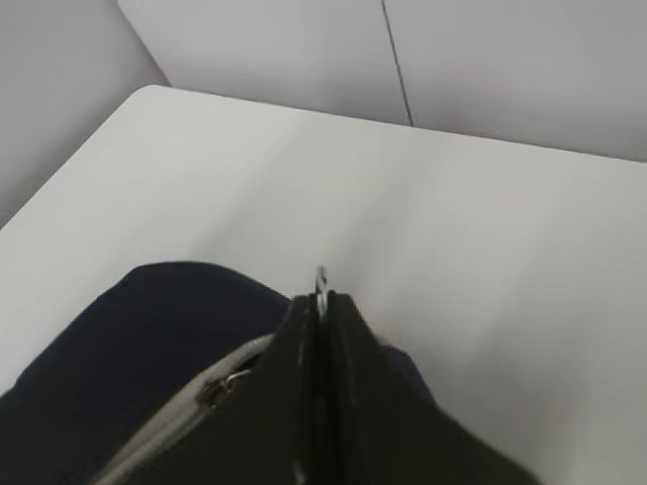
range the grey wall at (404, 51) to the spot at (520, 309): 0.24 m.
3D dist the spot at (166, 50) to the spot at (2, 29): 0.19 m.
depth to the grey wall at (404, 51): 0.44 m.
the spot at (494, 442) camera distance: 0.30 m.
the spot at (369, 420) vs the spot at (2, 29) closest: The spot at (369, 420).
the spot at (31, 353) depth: 0.47 m.
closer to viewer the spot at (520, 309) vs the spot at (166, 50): The spot at (520, 309).
